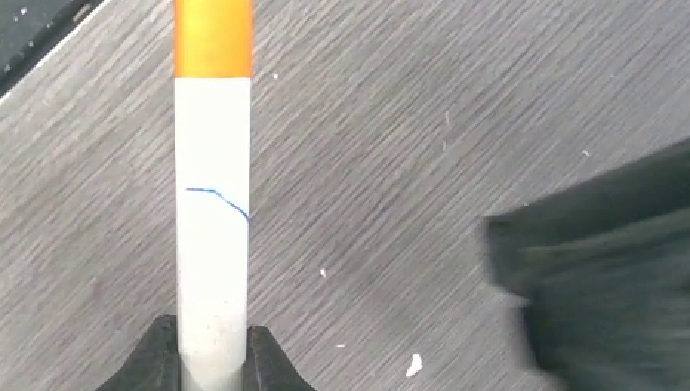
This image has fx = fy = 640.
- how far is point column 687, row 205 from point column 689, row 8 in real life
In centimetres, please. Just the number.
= 23.7
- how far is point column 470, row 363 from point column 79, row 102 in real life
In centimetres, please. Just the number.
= 19.9
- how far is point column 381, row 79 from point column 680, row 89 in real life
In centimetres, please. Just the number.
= 14.4
